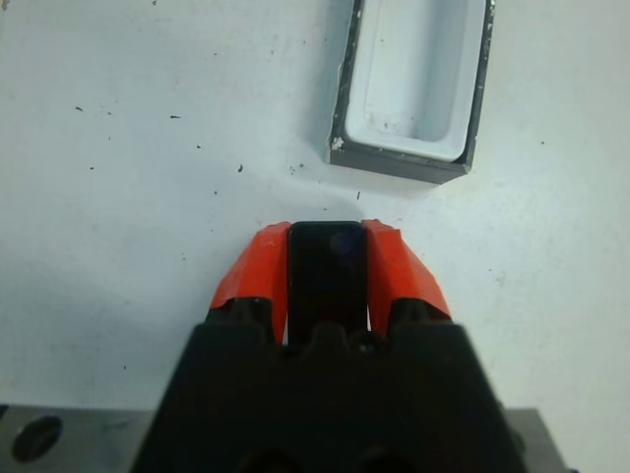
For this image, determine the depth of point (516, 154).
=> 12.3 centimeters.
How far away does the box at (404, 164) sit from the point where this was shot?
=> The depth is 10.1 centimeters.
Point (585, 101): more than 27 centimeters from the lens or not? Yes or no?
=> no
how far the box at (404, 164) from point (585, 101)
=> I'd say 9.7 centimeters.
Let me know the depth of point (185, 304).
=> I'd estimate 11.2 centimeters.
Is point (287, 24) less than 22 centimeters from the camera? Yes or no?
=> yes
